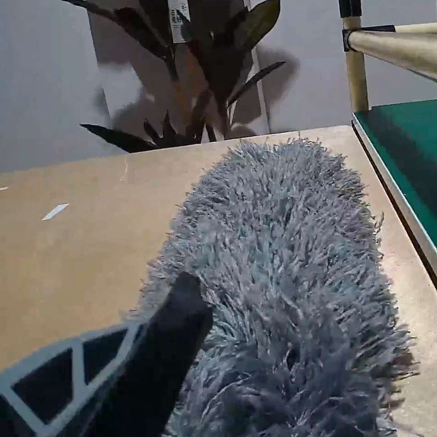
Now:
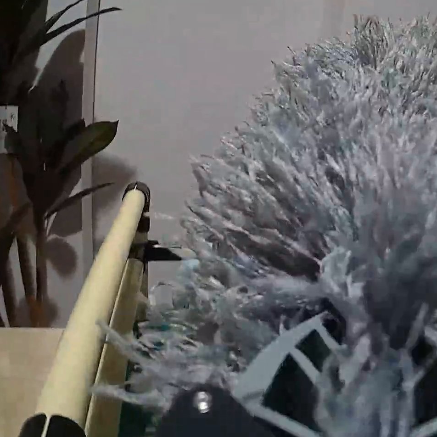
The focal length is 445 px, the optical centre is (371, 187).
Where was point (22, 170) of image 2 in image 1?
[198, 62]
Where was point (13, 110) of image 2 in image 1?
[183, 1]
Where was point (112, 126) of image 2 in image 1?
[275, 4]
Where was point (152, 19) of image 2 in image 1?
out of view
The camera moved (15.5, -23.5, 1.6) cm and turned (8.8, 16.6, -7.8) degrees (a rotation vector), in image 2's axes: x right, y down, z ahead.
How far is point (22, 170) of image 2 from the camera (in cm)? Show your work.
Same point in image 1: (198, 62)
Lens distortion: too large to triangulate
Depth by eye ≈ 114.0 cm
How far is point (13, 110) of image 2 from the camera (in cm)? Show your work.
Same point in image 1: (183, 1)
Lens distortion: too large to triangulate
Depth by eye ≈ 106.3 cm
